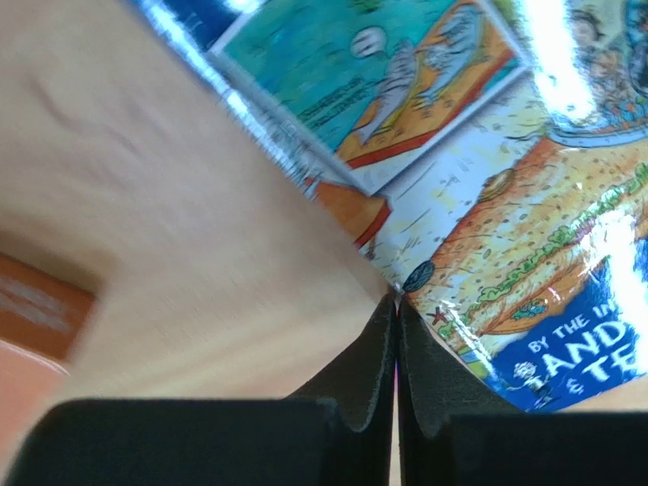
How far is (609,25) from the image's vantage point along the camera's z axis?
87mm

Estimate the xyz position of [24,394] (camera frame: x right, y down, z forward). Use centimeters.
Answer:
(-7.1, 3.6, 13.4)

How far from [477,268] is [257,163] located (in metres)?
0.06

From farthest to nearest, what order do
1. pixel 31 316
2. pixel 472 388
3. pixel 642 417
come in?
pixel 31 316 → pixel 472 388 → pixel 642 417

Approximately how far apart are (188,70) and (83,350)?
0.10 meters

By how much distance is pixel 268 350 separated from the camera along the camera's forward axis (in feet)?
0.53

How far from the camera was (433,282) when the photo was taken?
12.1cm

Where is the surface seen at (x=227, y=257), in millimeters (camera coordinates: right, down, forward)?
(-25, 4, 139)

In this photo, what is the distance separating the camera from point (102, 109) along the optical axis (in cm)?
11.5

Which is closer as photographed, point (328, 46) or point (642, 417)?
point (642, 417)

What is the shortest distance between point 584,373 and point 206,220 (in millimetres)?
106

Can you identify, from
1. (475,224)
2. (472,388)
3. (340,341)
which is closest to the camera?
(472,388)

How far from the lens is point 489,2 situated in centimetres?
8.7

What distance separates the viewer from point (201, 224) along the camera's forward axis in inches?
5.25

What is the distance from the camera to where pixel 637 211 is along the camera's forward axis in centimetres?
10.4

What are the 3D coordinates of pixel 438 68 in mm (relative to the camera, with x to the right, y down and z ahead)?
(22, -33, 94)

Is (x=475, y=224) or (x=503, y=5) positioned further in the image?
(x=475, y=224)

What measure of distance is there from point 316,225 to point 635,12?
8.4 centimetres

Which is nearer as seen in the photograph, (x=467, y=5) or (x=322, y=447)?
(x=322, y=447)

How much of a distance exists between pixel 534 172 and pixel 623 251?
31 millimetres

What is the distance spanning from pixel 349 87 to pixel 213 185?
0.146 feet

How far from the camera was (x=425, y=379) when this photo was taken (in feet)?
0.28

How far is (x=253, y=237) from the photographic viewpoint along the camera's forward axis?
13.6 centimetres
